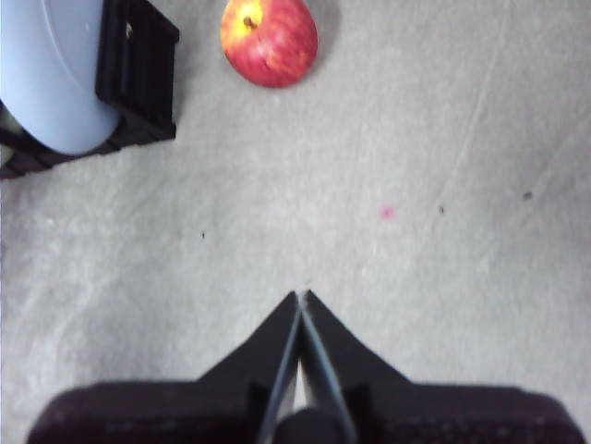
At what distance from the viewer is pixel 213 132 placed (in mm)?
383

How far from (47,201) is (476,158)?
428mm

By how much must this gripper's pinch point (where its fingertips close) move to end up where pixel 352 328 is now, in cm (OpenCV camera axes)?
(3.5, 5.1, 16.3)

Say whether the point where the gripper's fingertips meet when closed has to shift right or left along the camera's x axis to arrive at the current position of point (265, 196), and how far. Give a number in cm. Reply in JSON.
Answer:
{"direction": "left", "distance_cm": 3.1}

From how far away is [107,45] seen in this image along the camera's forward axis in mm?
342

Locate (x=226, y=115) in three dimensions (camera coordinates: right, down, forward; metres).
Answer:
(-0.070, -0.097, 0.381)

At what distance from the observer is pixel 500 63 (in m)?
0.296

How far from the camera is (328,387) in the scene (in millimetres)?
83

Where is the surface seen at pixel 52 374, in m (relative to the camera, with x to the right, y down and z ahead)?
(-0.237, 0.145, 0.394)

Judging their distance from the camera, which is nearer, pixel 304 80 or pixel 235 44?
pixel 235 44

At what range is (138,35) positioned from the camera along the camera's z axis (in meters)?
0.375

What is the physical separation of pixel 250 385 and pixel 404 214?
256 mm

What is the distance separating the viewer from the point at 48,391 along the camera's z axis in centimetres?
39.1

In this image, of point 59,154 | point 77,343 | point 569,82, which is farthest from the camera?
point 59,154

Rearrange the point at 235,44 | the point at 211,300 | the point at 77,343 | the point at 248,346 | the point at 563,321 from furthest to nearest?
the point at 77,343 → the point at 211,300 → the point at 235,44 → the point at 563,321 → the point at 248,346

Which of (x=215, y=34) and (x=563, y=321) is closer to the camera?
(x=563, y=321)

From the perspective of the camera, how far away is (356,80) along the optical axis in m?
0.337

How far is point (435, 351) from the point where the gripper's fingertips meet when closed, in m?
0.173

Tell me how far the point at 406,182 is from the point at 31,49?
0.272m

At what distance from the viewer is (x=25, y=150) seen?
43.3 cm

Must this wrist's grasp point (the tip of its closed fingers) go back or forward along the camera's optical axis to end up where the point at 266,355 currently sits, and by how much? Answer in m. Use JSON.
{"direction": "back", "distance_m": 0.046}

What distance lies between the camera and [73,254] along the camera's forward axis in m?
0.418

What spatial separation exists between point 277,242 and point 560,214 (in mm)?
197

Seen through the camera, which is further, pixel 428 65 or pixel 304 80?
pixel 304 80

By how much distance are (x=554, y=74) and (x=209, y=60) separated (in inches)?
11.53

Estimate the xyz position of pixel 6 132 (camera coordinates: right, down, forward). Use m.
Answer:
(-0.298, -0.088, 0.419)

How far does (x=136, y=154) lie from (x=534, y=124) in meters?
0.348
